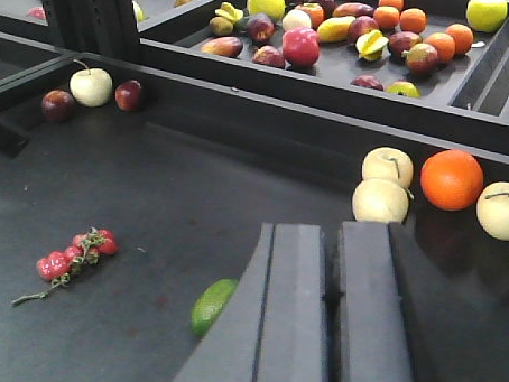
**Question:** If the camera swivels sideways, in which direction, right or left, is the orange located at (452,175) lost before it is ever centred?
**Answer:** Left

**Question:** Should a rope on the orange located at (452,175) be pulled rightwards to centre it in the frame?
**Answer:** No

